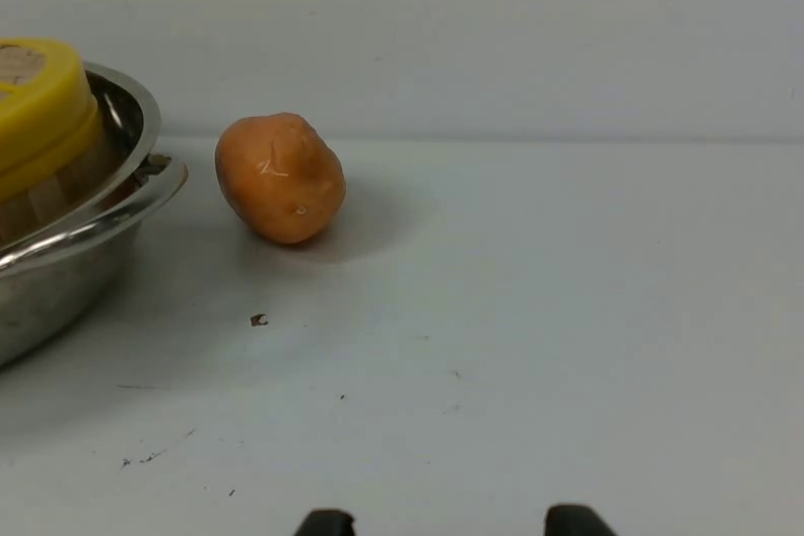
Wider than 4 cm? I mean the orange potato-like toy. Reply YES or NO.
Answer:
YES
